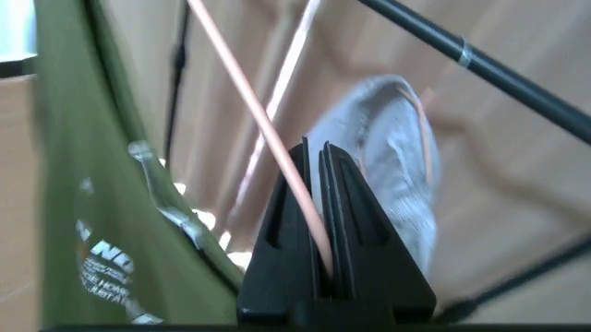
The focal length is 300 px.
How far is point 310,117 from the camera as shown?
723 millimetres

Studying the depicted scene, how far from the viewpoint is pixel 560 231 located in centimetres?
53.6

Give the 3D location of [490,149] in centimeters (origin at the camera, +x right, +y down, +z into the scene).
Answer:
(35.7, -3.0, 53.4)

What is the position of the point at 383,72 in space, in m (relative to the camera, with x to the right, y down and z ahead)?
(0.175, -0.183, 0.577)

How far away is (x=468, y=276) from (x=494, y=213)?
0.209 meters

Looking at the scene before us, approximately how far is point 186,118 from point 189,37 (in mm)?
293

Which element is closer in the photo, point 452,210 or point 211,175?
point 452,210

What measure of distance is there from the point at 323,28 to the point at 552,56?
383 mm

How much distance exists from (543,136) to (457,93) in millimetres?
146

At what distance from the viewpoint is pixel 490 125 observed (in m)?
0.517

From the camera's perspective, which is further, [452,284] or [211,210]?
[211,210]

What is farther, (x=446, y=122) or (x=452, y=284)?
(x=452, y=284)

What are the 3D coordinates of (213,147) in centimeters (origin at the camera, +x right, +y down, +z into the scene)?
(-27.0, -6.6, 101.4)

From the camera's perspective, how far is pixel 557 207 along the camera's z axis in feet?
1.680

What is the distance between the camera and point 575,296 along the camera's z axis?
588 mm

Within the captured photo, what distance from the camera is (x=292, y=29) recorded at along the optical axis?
2.127 feet

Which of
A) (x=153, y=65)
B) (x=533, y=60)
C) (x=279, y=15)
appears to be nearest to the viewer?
(x=533, y=60)

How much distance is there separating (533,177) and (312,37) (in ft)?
1.611

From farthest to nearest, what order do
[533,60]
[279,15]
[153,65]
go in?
1. [153,65]
2. [279,15]
3. [533,60]

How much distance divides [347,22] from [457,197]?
0.417 m

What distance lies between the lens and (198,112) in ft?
3.180

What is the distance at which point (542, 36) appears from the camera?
0.419 metres

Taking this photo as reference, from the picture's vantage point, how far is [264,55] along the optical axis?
675 mm
